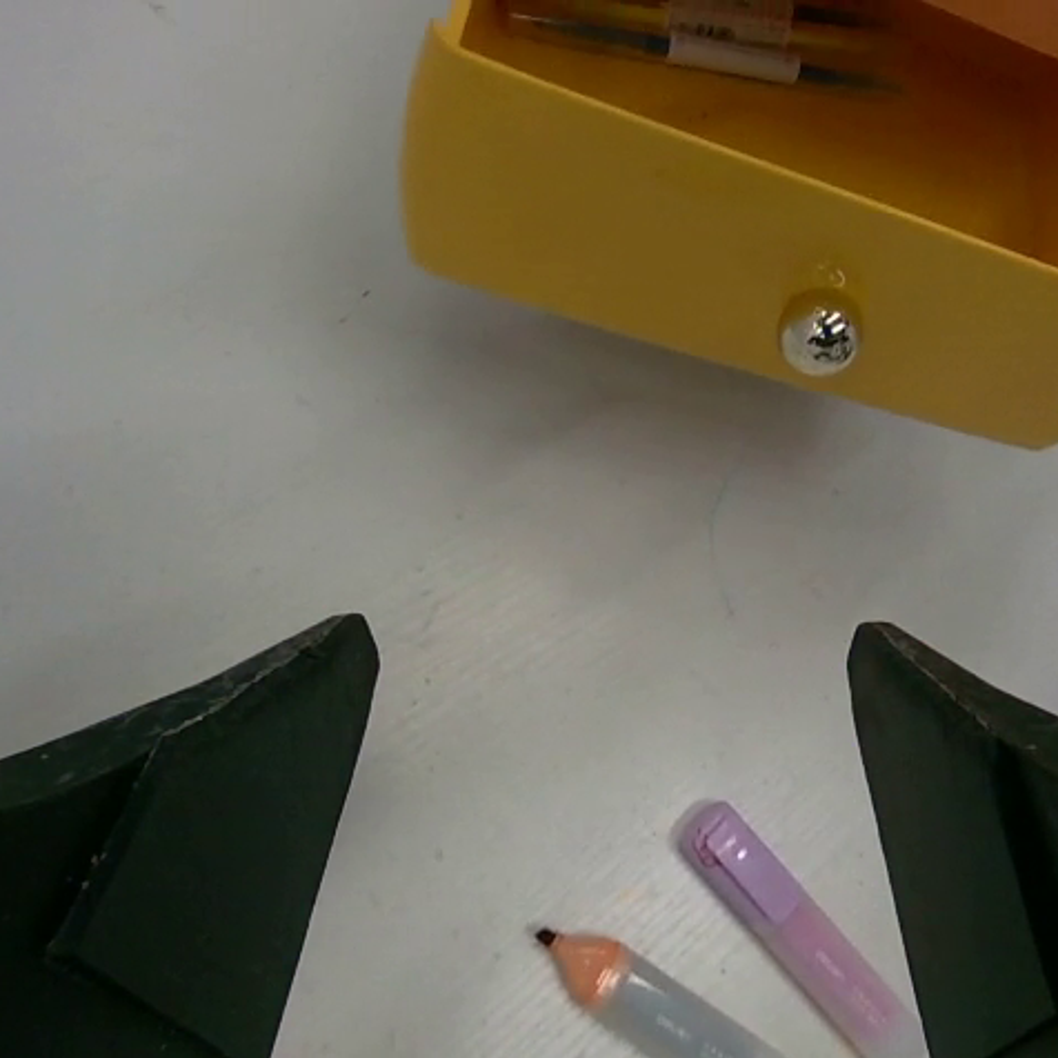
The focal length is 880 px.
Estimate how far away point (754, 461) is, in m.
0.38
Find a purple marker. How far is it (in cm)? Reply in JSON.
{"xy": [736, 865], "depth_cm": 30.8}
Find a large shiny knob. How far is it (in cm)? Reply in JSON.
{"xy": [821, 323], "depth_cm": 22.6}
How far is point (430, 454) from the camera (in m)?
0.33
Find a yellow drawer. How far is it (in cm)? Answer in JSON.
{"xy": [1019, 227], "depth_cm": 31.0}
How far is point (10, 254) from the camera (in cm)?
30.4
